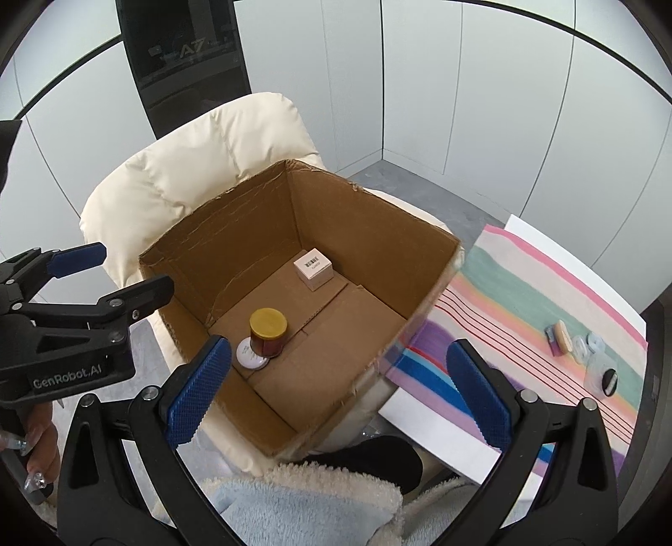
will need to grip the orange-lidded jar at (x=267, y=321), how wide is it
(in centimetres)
5.1 cm
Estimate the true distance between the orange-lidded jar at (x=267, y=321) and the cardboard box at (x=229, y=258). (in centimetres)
13.1 cm
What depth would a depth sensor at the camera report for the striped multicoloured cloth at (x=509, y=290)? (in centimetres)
39.9 cm
